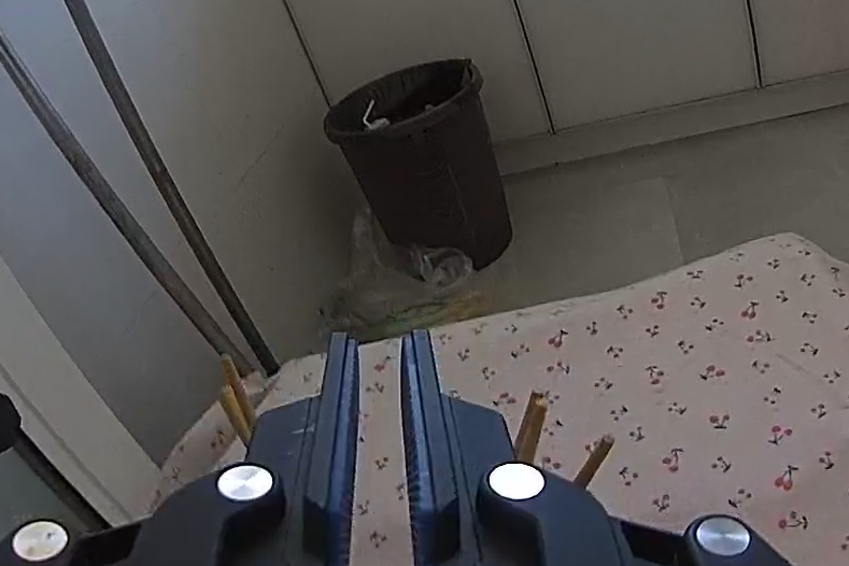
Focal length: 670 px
1. Any idea how wide the dark bin at (424, 167) is, in millimetres? Answer in a sentence.
The true width of the dark bin at (424, 167) is 217 mm.
2. Compute the depth of the dark bin at (424, 167) in camera coordinates. (Unit: millimetres) Answer in a sentence.
The distance between the lens and the dark bin at (424, 167) is 973 mm.
